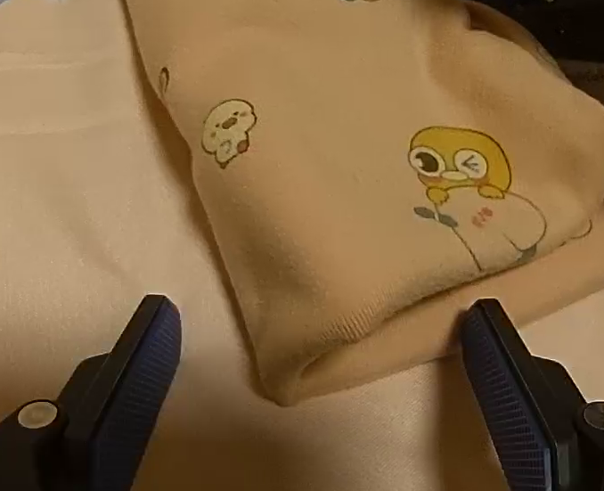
how far is the spot at column 428, row 30 from the spot at column 549, row 481 in real life
Answer: ~5 in.
Please report the distance between the lens and the spot at column 418, row 423.
Answer: ~5 in.
How far away does the spot at column 61, row 316 sit from the point where this was shot?
Answer: ~4 in.
does the spot at column 428, row 30 sit further than 8.3 in away from the lens
(Y/N)
Answer: N.
Can you tell how far the spot at column 74, row 447 is from the camera?
Answer: ~3 in.
